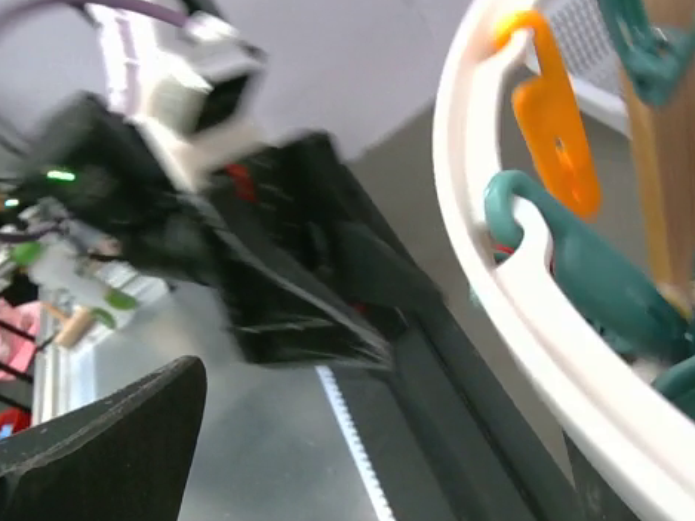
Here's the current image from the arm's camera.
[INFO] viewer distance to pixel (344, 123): 35.9 inches
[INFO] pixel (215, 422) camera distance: 28.4 inches
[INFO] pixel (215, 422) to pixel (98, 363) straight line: 12.1 inches
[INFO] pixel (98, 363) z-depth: 36.6 inches
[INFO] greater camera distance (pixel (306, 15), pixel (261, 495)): pixel (306, 15)
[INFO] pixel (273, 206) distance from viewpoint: 12.7 inches
